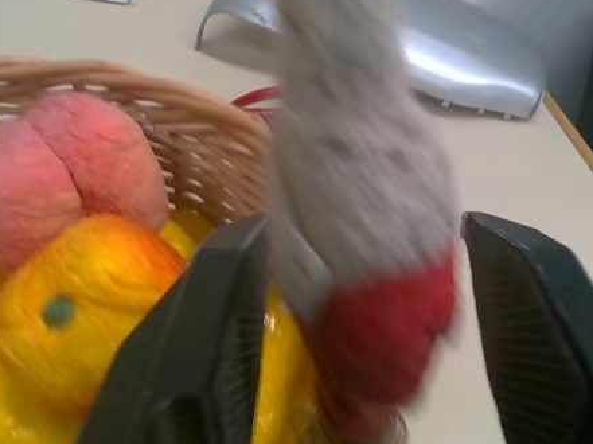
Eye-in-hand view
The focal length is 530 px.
What's the depth of the spot at pixel (20, 225) in this frame? Round it.

16cm

Depth-wise, how much farther is the spot at pixel (90, 81) than the spot at pixel (14, 396)? Round it.

5cm

What distance is there between the spot at pixel (20, 225) and the spot at pixel (59, 407)? Round it.

5cm

How distant is the spot at pixel (90, 81) from the spot at pixel (225, 327)? Round it.

17cm

How far into the scene is the spot at pixel (225, 327), counting from the camera? Round it.

7cm

